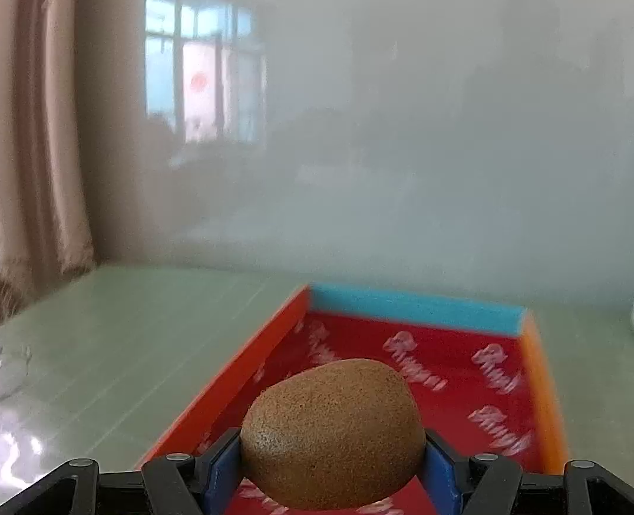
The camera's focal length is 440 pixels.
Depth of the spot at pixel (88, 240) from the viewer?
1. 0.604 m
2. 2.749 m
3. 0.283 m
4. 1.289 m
1
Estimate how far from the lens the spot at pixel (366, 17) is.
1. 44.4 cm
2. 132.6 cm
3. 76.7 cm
1
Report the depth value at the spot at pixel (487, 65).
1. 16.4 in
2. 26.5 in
1
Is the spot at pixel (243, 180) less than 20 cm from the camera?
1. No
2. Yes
1
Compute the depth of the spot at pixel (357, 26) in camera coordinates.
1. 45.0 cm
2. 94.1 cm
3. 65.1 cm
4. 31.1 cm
1
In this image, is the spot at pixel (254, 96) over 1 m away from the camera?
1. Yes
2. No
2
